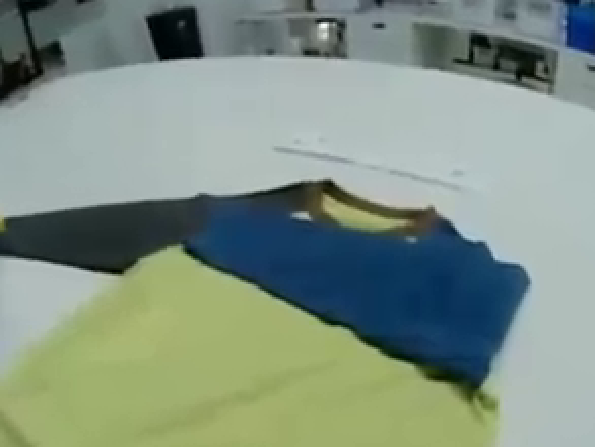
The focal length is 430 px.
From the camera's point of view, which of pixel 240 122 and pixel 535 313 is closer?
pixel 535 313

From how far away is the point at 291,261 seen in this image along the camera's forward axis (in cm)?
38.2

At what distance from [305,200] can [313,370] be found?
0.226m

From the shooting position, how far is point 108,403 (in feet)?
0.876

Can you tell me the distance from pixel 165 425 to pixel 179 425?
1.0 cm

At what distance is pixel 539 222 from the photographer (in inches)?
16.82

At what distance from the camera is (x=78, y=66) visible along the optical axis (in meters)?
1.932

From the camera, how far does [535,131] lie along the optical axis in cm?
66.4

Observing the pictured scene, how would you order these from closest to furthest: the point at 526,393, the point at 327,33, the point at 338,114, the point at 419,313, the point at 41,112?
the point at 526,393
the point at 419,313
the point at 338,114
the point at 41,112
the point at 327,33

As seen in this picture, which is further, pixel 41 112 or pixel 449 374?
pixel 41 112

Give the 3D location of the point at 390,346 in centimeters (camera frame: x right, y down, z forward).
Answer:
(6.7, 8.5, 29.0)

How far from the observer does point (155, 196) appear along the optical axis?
532 mm

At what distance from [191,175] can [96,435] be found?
1.263 ft

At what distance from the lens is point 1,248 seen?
1.565 ft

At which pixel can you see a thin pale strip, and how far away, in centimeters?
[364, 163], 55.3 centimeters

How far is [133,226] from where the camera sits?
0.472 m

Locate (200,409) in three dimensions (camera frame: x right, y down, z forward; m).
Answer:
(-0.065, 0.121, 0.260)

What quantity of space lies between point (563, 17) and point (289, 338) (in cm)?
242.8
